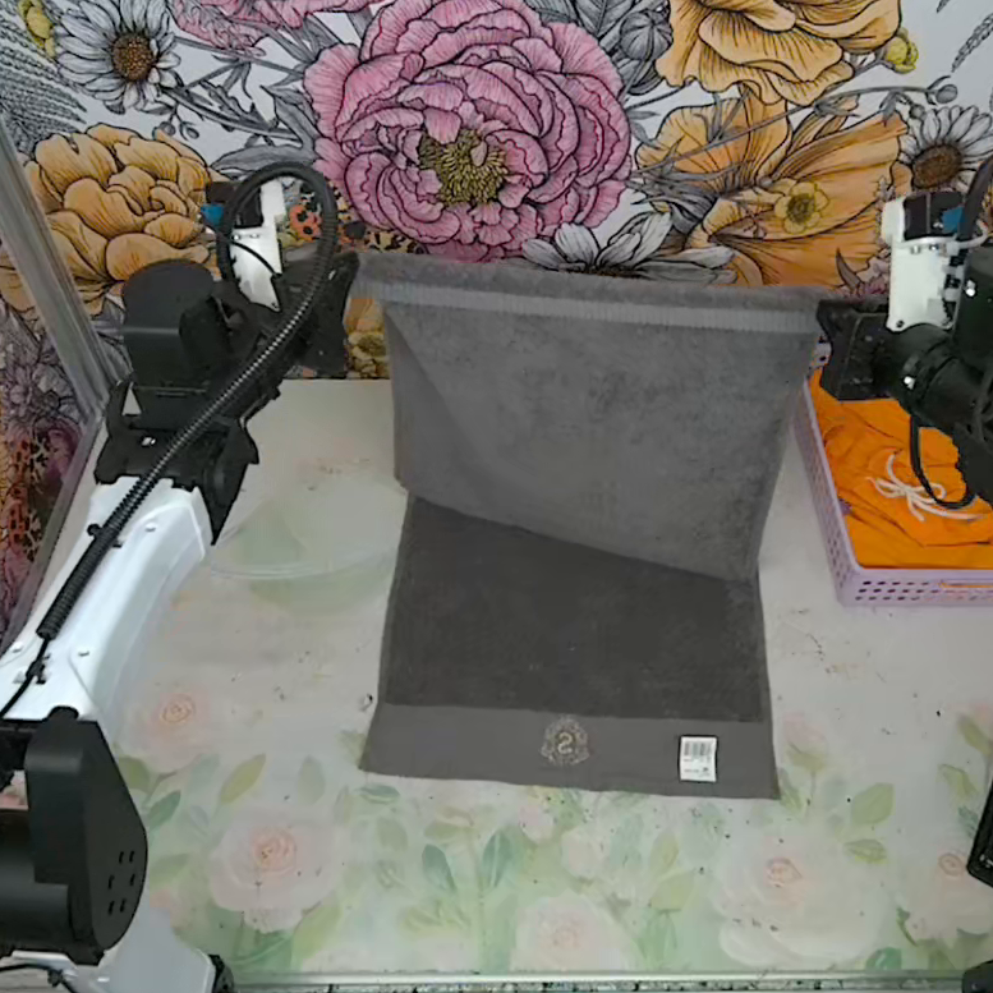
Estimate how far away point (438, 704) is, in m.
0.944
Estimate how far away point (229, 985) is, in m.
0.704
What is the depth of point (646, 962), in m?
0.810
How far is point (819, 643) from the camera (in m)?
1.013
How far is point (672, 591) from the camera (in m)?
1.028
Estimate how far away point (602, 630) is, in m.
1.025
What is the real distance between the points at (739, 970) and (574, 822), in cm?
18.1
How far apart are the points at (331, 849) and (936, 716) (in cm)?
59.1
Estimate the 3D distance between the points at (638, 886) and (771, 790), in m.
0.151
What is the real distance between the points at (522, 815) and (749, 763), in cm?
22.1
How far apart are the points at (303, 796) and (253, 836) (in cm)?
5.5
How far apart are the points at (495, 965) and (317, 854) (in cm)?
18.4
